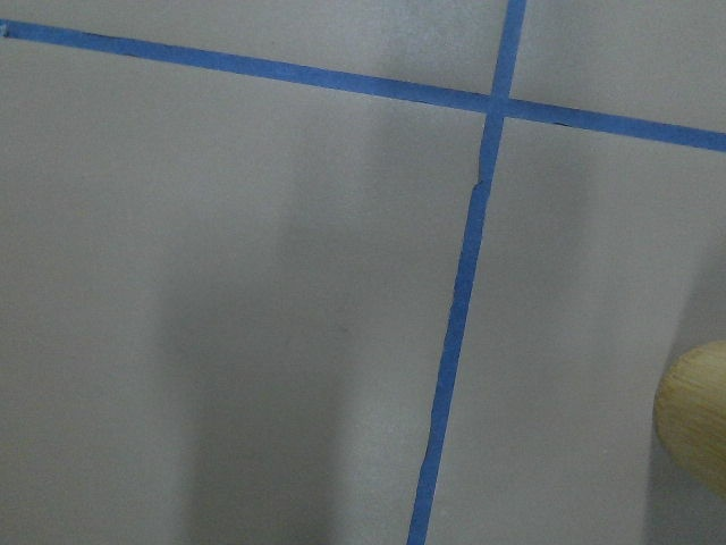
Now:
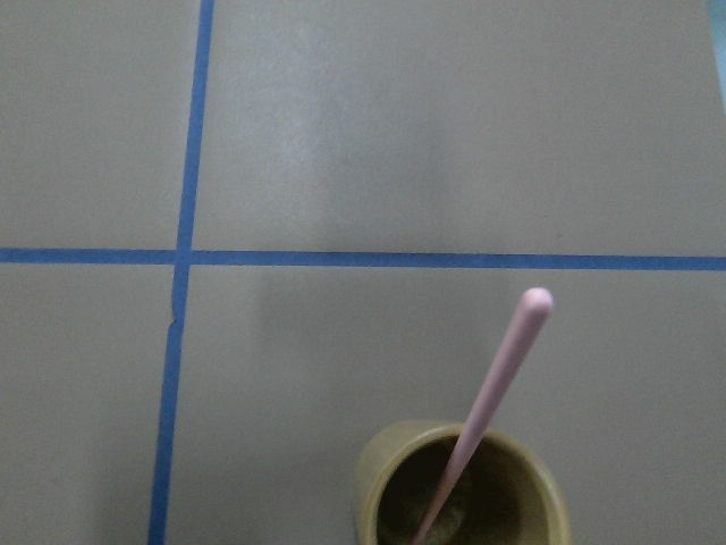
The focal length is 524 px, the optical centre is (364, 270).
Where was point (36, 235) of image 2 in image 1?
[331, 55]
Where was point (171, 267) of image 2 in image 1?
[484, 116]
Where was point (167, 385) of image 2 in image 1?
[466, 253]
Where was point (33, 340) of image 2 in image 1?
[324, 179]
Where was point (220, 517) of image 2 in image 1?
[508, 398]
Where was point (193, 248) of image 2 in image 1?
[510, 96]
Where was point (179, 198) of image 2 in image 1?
[501, 29]
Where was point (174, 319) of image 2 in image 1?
[480, 179]
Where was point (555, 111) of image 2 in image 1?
out of view
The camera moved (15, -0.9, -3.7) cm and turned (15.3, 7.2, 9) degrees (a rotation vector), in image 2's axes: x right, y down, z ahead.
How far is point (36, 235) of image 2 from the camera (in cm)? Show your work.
Match in image 1: (331, 55)
Lens distortion: small
Without the rotation = (331, 55) rotated by (-15.3, -7.2, -9) degrees = (247, 215)
Disparity in x = 247 - 36 = 211 px
Pixels from centre = 247 - 364 = -117 px
Depth = (focal length * move right - pixels from centre * move ahead) / disparity = (524 * 15 - (-117) * (-3.7)) / 211 = (7860 - 432.9) / 211 = 7427.1 / 211 = 35.2 cm
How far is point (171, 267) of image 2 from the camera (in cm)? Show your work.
Match in image 1: (484, 116)
Lens distortion: small
Without the rotation = (484, 116) rotated by (-15.3, -7.2, -9) degrees = (399, 251)
Disparity in x = 399 - 171 = 228 px
Pixels from centre = 399 - 364 = 35 px
Depth = (focal length * move right - pixels from centre * move ahead) / disparity = (524 * 15 - 35 * (-3.7)) / 228 = (7860 - (-129.5)) / 228 = 7989.5 / 228 = 35.0 cm
